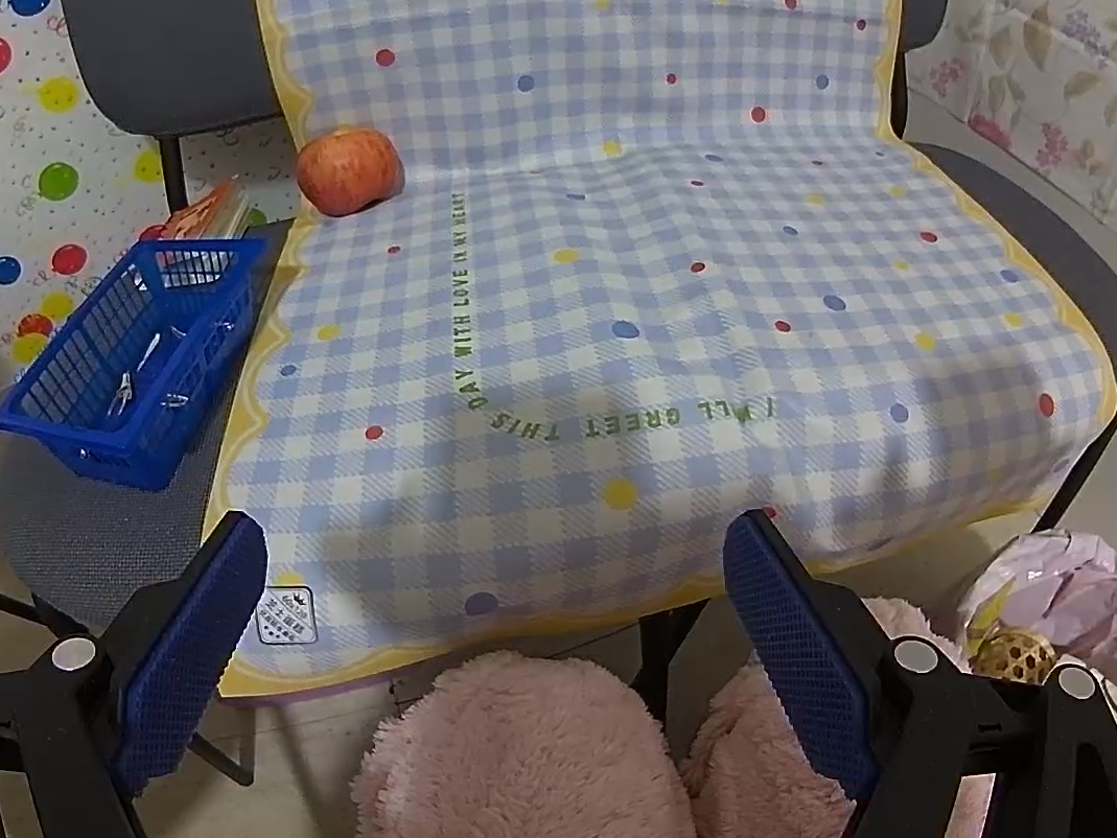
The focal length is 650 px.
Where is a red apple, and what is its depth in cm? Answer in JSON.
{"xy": [347, 170], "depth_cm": 47.6}
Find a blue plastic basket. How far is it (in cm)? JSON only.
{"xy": [141, 358], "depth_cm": 38.8}
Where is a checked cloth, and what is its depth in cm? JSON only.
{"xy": [622, 264], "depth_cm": 39.2}
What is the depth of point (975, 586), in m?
0.381
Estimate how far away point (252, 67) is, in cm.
46.8
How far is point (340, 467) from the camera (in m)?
0.314
